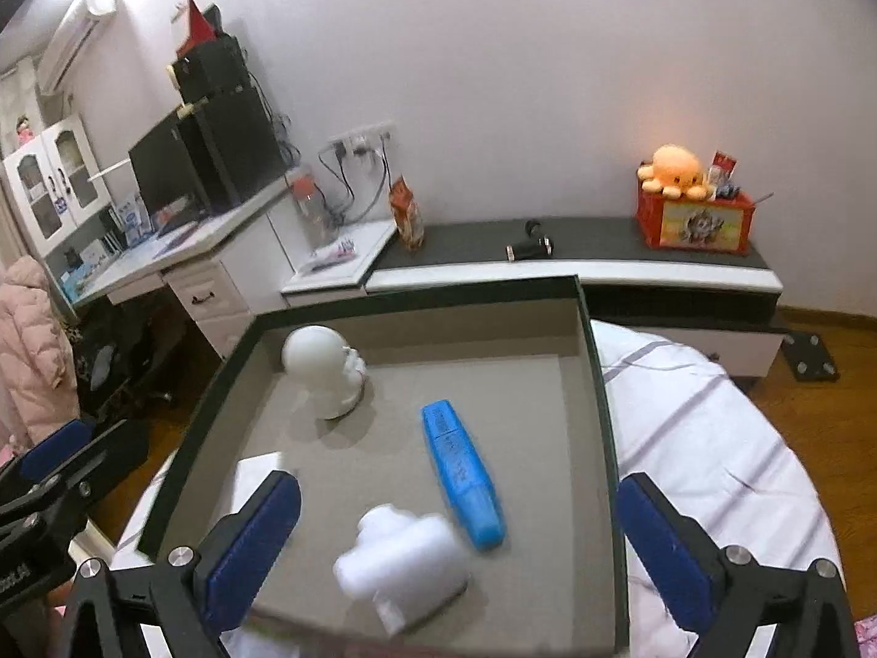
Question: Someone faces the lens and wants the blue marker near 463,475. Starting from the white round-headed figurine near 325,371, which way should they reach, their left or right?
Answer: left

Question: If you tore the picture into two strips with a vertical tear separating the white round-headed figurine near 325,371 from the blue marker near 463,475, which strip would the blue marker near 463,475 be on, the left or right strip?
Answer: right

